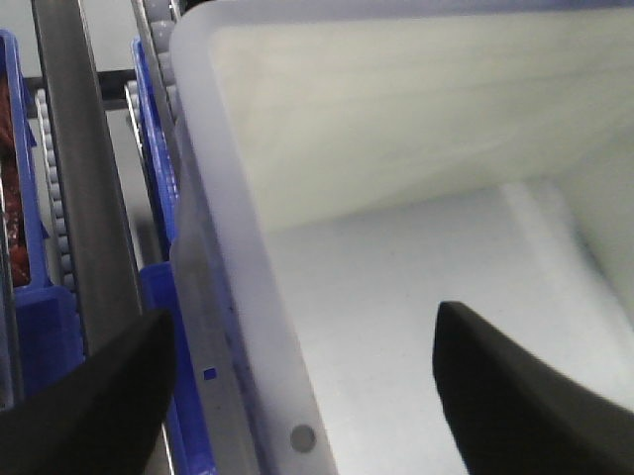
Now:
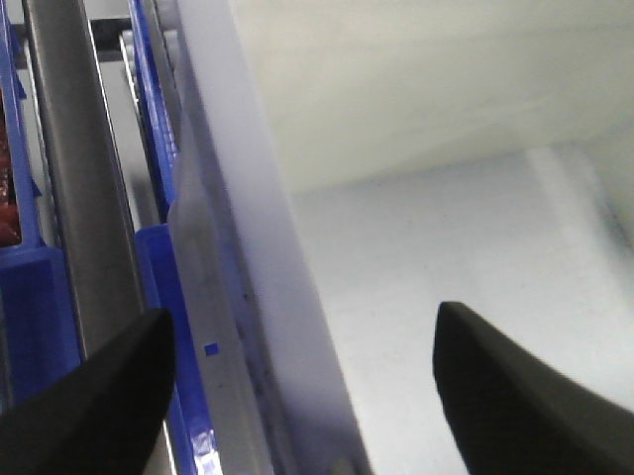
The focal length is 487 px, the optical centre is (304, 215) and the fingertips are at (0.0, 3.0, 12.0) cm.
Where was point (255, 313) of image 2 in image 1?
[239, 322]
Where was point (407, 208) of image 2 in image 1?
[389, 240]
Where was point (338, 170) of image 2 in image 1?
[319, 208]
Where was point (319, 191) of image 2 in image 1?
[303, 227]
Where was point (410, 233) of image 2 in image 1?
[392, 263]
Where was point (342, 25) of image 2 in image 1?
[312, 86]
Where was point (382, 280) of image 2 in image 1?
[368, 308]
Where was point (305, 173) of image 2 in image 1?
[289, 211]
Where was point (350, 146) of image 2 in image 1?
[328, 186]
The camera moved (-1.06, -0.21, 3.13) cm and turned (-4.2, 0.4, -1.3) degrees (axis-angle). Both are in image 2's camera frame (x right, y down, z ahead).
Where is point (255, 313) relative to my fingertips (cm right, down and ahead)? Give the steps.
Match in image 1: (239, 322)
Lens distortion: small
With the camera's turn undone = (239, 322) rotated by (4.2, -0.4, 1.3) degrees = (234, 284)
Disparity in y = 284 - 313 = -29 px
Pixels from centre = 284 - 215 = 69 px
Depth = (focal length × move down - pixels from centre × move ahead) / disparity = (487 × (-0.21) - 69 × 3.13) / (-29) = (-102.27 - 215.97) / (-29) = -318.24 / (-29) = 11.0 cm
Right of the camera = (x - centre x) × depth / focal length = (255 - 304) × 11.0 / 487 = -1.1 cm
Down from the camera = (y - centre y) × depth / focal length = (313 - 215) × 11.0 / 487 = 2.2 cm
From the fingertips = (right, down, depth) - fingertips = (-1.1, 2.2, 11.0) - (0.0, 3.0, 12.0) = (-1.1, -0.8, -1.0) cm
If I closed now, would that point be between the fingertips? maybe
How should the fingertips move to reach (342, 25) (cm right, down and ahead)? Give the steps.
Match in image 1: (312, 86)
Lens distortion: small
With the camera's turn undone = (312, 86) rotated by (4.2, -0.4, 1.3) degrees = (312, 47)
Disparity in x = 312 - 342 = -30 px
Pixels from centre = 312 - 304 = 8 px
Depth = (focal length × move right - pixels from centre × move ahead) / disparity = (487 × (-1.06) - 8 × 3.13) / (-30) = (-516.22 - 25.04) / (-30) = -541.26 / (-30) = 18.0 cm
Right of the camera = (x - centre x) × depth / focal length = (342 - 304) × 18.0 / 487 = 1.4 cm
Down from the camera = (y - centre y) × depth / focal length = (25 - 215) × 18.0 / 487 = -7.0 cm
From the fingertips = (right, down, depth) - fingertips = (1.4, -7.0, 18.0) - (0.0, 3.0, 12.0) = (1.4, -10.0, 6.0) cm
If I closed now, would that point be between the fingertips? no
